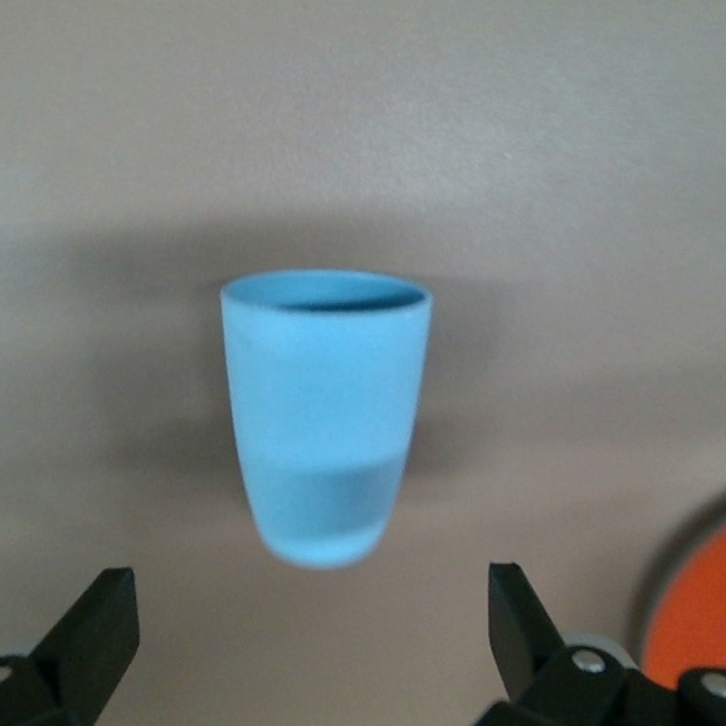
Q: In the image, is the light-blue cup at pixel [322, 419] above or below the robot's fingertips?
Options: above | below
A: above
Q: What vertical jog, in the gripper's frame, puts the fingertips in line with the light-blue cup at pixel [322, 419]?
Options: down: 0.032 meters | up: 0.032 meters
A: up: 0.032 meters
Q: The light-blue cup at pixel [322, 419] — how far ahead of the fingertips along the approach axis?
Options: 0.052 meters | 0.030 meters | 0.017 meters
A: 0.052 meters
